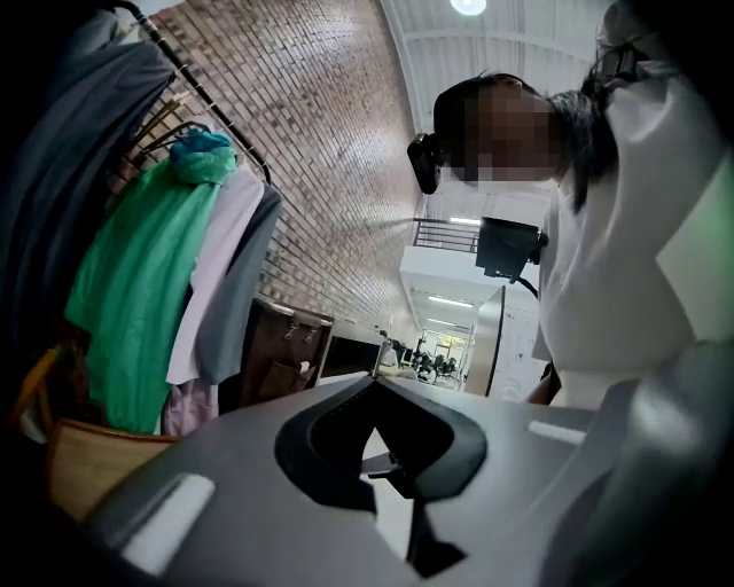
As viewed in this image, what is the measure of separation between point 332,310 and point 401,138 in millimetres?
3156

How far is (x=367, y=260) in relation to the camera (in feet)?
6.870

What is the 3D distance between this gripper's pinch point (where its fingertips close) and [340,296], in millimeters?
1578

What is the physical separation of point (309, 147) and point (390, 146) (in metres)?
1.770

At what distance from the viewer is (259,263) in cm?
38.9

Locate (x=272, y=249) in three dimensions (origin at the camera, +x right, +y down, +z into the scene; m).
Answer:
(-0.551, -0.242, 0.892)

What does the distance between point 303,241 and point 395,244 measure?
2.095 m

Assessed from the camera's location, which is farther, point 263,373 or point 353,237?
point 353,237

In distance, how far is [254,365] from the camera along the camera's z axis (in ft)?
1.492

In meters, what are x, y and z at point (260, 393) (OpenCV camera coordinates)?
(-0.355, 0.334, 0.463)

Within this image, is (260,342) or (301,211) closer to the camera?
(260,342)

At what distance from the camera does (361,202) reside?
171.0 cm

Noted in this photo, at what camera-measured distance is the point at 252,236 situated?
1.206 ft

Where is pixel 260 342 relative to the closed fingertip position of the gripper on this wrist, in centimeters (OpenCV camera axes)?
(-34.5, 10.4, 36.5)

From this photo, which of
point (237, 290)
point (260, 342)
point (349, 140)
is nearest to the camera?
point (237, 290)

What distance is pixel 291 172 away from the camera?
0.877 meters

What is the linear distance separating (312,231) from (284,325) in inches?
33.04

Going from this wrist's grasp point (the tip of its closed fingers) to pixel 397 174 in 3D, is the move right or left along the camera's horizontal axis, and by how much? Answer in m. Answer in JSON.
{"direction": "right", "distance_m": 0.448}

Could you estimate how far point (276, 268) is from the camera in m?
0.945

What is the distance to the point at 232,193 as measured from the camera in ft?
1.027

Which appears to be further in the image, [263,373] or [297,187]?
[297,187]

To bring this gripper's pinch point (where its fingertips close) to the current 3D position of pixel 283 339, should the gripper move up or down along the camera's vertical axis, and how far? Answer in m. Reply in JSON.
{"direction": "down", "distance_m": 0.108}

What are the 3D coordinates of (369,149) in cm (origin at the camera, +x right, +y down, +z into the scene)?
(0.4, -159.9, 162.0)

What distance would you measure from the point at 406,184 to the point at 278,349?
3563 mm

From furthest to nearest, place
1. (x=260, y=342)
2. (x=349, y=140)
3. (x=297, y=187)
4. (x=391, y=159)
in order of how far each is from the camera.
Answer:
(x=391, y=159) → (x=349, y=140) → (x=297, y=187) → (x=260, y=342)

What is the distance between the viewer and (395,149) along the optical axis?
223.8cm

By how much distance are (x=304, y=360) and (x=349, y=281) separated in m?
1.219
